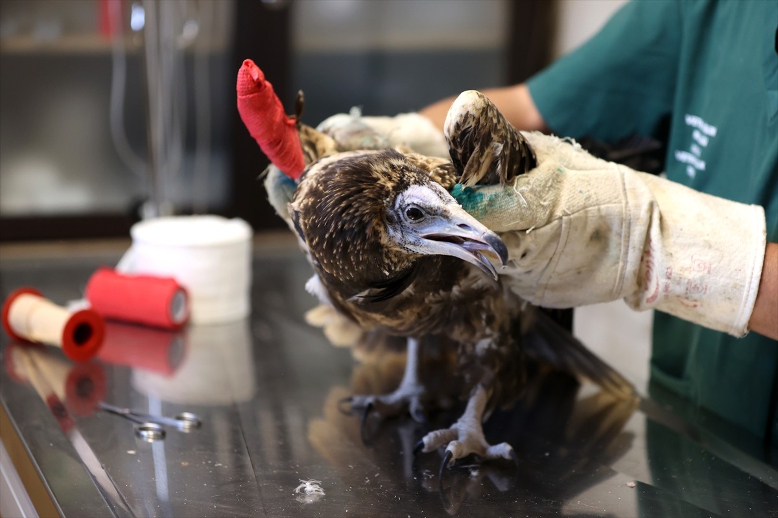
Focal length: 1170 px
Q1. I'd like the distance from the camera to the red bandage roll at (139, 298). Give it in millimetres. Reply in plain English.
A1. The z-distance from the camera to the red bandage roll at (139, 298) is 1335 millimetres.

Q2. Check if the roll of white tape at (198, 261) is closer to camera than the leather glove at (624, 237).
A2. No

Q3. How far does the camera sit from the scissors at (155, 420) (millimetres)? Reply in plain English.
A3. The z-distance from the camera to the scissors at (155, 420) is 1074 millimetres.

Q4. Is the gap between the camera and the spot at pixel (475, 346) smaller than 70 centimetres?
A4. No

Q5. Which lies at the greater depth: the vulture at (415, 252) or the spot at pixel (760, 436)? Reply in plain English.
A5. When the vulture at (415, 252) and the spot at pixel (760, 436) are compared by camera distance, the farther is the spot at pixel (760, 436).

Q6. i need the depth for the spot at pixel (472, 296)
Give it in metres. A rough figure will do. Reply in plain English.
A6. In this image, the depth of the spot at pixel (472, 296) is roughly 1.02 metres.

